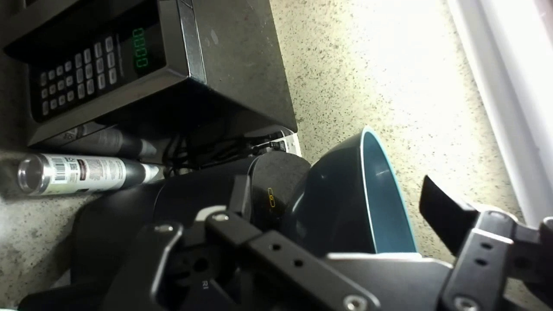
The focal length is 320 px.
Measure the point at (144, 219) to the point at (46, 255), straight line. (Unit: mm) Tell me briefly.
Close to 144 mm.
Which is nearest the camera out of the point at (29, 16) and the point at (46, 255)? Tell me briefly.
It looks like the point at (29, 16) is nearer.
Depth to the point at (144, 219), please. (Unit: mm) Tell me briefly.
About 389 mm.
